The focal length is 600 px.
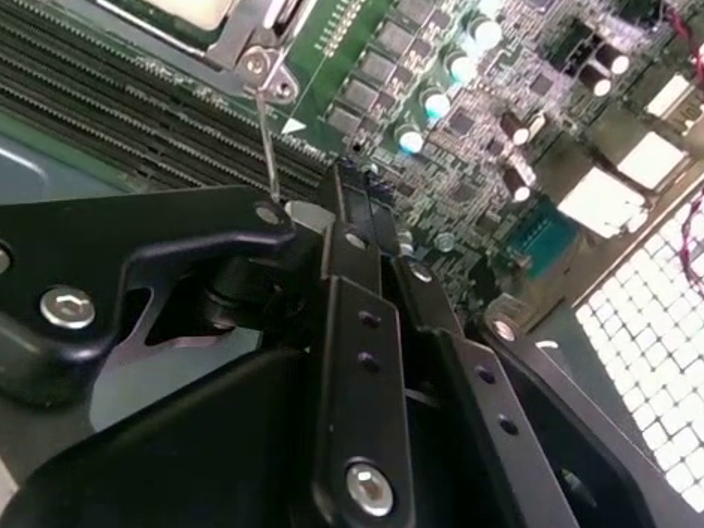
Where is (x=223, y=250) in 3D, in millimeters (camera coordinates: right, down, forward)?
(-22, -2, 100)

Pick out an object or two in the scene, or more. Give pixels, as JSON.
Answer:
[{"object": "thin wire socket lever", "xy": [266, 129]}]

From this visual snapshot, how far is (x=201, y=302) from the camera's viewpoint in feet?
0.349

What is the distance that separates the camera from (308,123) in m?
0.201

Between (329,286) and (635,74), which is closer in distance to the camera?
(329,286)

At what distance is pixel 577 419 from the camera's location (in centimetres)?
10.3

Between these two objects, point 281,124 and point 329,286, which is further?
point 281,124

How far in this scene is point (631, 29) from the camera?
0.188m

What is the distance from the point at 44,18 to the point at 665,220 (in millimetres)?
202

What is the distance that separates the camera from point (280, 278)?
10.9cm

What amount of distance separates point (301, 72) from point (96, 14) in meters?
0.066

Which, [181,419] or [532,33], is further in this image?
[532,33]

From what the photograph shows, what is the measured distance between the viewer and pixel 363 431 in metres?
0.070

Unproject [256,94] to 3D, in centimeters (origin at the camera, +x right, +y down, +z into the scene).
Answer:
(-3.2, -5.6, 19.1)

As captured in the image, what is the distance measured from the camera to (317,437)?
67 millimetres

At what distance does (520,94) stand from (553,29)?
0.022 m

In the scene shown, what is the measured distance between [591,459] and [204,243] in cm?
7.1

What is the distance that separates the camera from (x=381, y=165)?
8.31 inches
